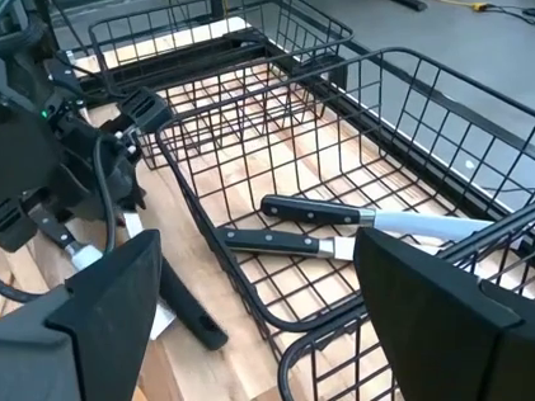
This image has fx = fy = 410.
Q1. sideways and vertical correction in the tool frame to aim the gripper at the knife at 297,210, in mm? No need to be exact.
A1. Right 61 millimetres, down 123 millimetres

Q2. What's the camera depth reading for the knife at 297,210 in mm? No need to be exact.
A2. Roughly 409 millimetres

